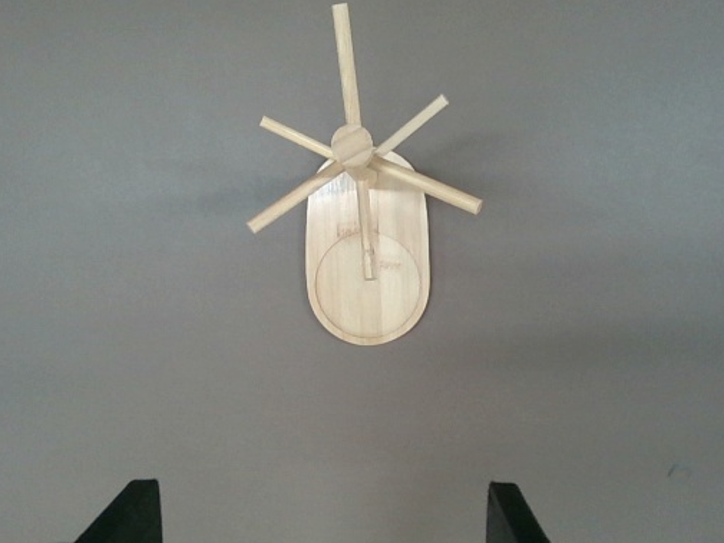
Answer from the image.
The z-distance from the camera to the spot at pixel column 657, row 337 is 629 millimeters.
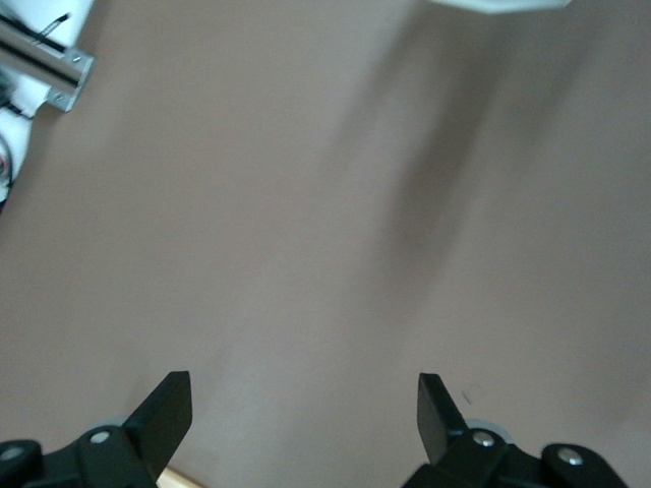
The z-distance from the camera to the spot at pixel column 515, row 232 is 477 millimeters.
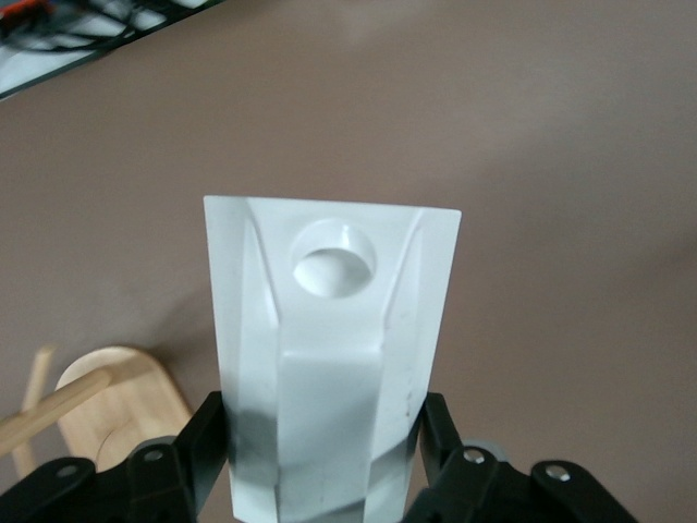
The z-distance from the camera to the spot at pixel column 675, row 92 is 526 millimeters.
